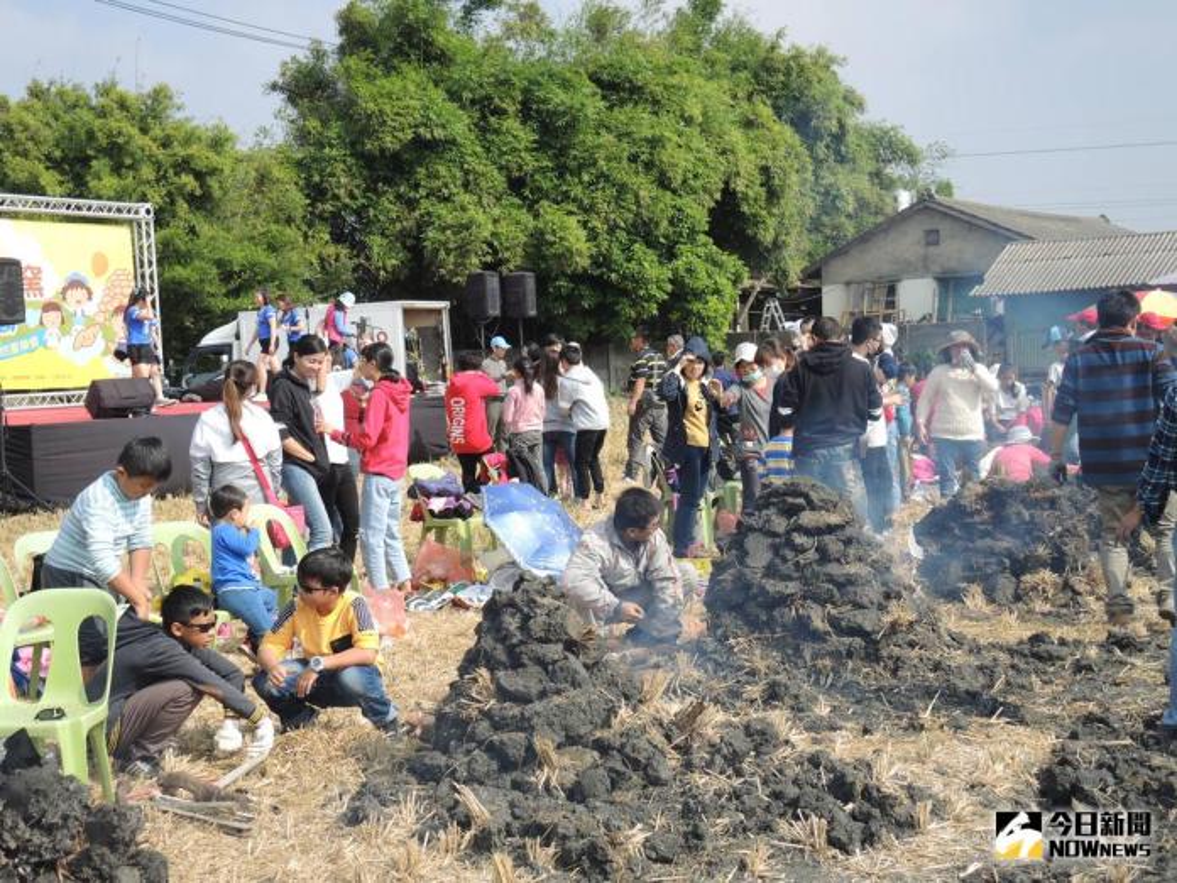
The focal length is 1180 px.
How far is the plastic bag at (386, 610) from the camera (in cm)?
775.0
